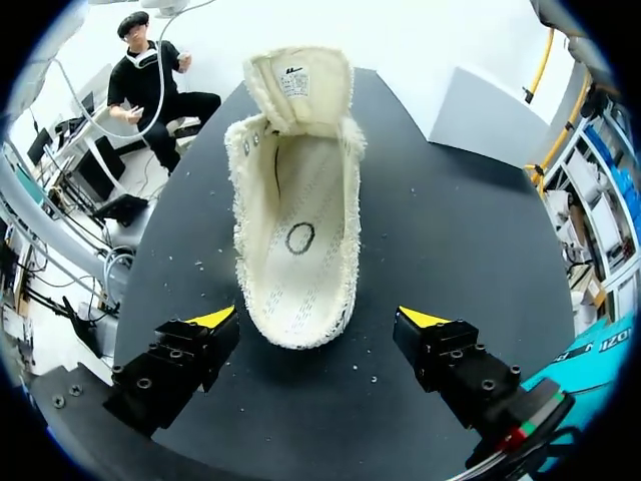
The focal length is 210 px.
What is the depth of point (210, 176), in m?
0.230
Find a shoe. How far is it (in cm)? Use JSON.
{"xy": [295, 215], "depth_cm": 19.2}
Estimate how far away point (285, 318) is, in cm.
14.6
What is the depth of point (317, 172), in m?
0.223
